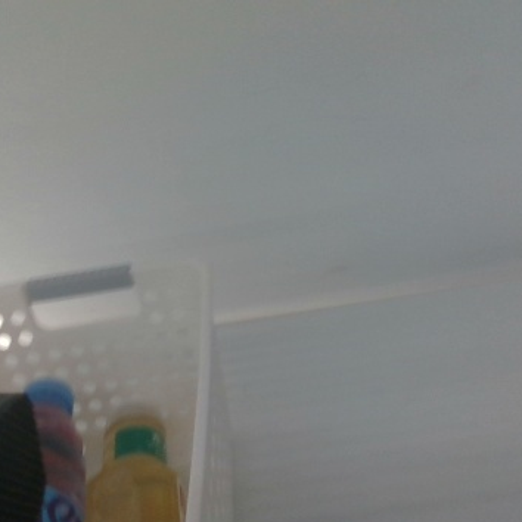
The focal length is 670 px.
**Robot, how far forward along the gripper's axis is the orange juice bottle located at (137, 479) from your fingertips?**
209 mm.

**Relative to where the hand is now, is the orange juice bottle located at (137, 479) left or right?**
Left.

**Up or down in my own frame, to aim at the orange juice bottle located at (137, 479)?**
Down.

